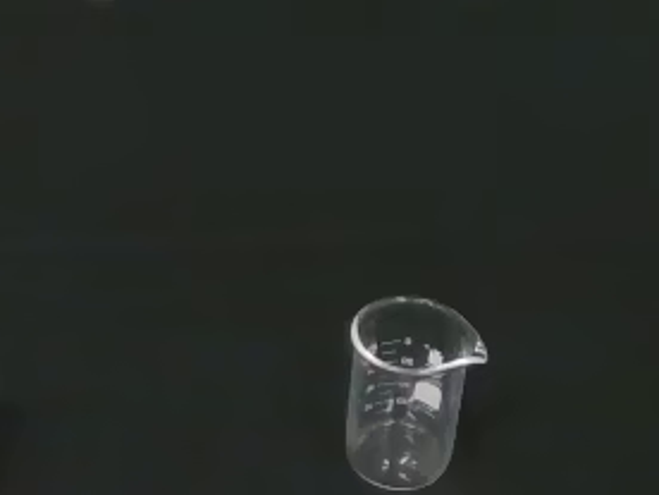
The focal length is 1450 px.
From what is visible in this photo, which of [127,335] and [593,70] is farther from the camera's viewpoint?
[593,70]

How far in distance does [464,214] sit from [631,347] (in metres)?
0.132

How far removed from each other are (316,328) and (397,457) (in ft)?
0.375

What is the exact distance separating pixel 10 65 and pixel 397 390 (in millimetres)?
424

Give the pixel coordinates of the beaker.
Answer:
(407, 393)

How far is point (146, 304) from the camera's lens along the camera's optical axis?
761 mm

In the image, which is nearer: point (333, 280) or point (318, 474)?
point (318, 474)

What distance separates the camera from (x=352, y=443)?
674mm

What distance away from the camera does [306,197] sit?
847 mm

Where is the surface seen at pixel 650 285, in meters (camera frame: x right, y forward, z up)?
(0.171, 0.803, -0.021)

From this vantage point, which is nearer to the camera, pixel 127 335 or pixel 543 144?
pixel 127 335

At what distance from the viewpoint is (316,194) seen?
0.850 metres

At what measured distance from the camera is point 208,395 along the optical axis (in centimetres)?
71.1

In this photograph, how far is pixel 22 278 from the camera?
0.772 m

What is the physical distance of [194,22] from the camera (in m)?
0.998

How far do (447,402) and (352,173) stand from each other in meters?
0.249

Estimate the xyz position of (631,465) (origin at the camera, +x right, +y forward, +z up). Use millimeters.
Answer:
(140, 695, -102)

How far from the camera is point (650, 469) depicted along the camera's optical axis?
695mm
